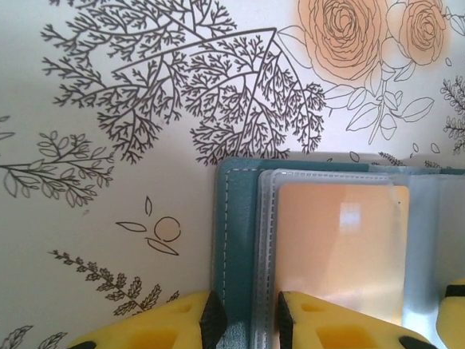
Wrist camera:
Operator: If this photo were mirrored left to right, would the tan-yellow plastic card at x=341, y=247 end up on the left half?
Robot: yes
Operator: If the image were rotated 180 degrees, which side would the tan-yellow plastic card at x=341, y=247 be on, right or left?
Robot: left
